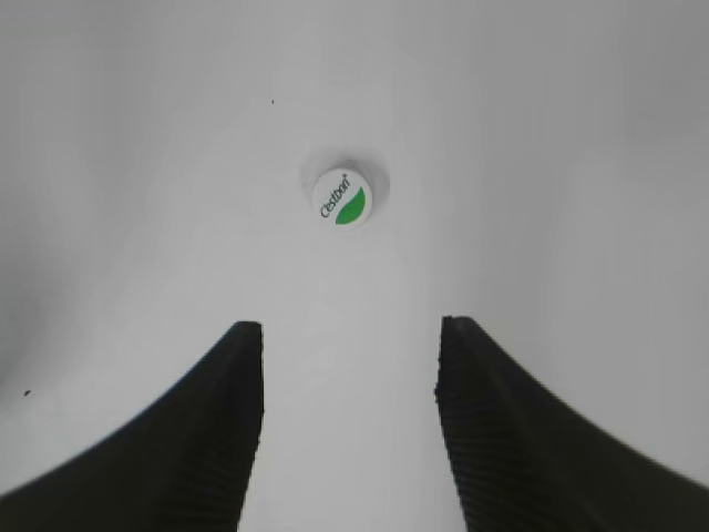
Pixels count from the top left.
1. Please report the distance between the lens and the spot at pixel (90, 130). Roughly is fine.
10 in
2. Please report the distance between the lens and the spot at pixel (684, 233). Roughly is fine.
10 in
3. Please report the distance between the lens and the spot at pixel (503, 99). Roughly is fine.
10 in
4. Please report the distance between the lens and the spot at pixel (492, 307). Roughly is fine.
11 in
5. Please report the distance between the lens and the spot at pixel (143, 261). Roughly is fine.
11 in
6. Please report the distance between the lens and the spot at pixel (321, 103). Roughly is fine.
10 in
